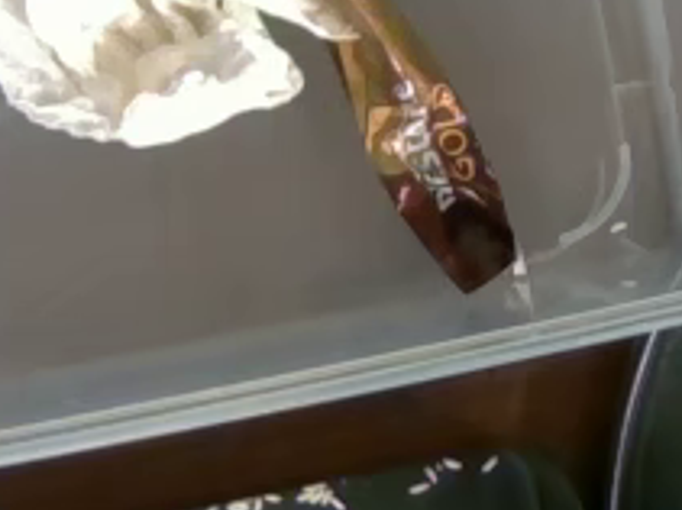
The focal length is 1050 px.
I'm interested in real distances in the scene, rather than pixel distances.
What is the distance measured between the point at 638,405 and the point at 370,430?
0.286 feet

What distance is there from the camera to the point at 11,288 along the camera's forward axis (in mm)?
355

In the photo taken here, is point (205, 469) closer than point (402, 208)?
No

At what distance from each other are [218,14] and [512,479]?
0.17 meters

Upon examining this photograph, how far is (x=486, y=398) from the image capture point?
34.6 cm

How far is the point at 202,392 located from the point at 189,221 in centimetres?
10.2

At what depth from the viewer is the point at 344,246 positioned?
345 millimetres

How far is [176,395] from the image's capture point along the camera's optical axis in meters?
0.27

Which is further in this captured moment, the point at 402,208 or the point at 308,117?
the point at 308,117

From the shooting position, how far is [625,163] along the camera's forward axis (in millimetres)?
336

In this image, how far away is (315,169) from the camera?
346 millimetres

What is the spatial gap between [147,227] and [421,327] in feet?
0.31

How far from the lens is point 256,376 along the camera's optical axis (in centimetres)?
27.1

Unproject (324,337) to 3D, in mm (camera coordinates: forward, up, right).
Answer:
(341, -26, -4)

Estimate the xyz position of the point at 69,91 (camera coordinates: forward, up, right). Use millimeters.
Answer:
(299, 45, -72)

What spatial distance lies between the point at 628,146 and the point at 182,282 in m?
0.15

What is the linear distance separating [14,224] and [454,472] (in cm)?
16.1

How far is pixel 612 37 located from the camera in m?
0.34

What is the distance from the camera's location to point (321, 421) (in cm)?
35.0

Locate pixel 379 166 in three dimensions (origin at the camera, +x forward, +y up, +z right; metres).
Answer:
(0.309, 0.026, 0.012)
